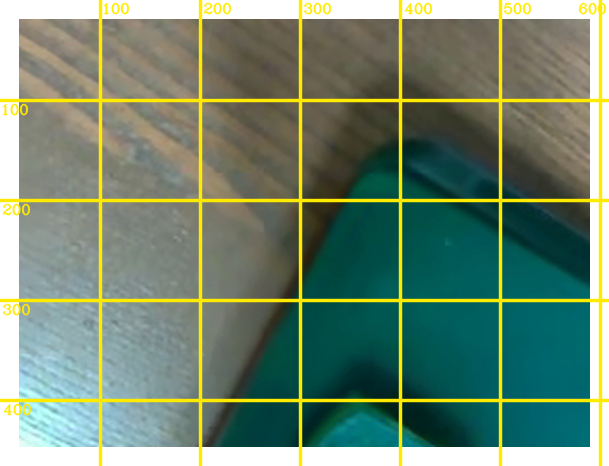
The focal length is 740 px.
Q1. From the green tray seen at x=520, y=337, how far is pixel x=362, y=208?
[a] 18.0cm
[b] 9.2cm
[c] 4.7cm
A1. b

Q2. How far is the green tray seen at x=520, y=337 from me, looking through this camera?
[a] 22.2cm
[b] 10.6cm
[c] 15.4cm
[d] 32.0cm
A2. d

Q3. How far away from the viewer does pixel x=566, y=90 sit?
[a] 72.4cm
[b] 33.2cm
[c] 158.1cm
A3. b

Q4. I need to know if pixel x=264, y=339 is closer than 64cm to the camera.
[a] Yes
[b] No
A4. a

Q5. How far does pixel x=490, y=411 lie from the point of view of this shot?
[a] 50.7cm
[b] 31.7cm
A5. b

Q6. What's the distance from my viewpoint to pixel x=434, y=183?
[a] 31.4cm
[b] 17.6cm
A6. a

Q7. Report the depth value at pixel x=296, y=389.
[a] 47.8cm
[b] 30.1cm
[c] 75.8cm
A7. b

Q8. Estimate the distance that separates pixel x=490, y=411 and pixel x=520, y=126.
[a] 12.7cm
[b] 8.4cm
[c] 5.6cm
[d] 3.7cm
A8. a

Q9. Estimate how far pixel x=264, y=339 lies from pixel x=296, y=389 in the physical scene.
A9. 2.4cm.

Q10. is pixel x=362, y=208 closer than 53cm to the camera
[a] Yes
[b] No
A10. a

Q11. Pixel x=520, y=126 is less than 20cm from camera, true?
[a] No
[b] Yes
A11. a

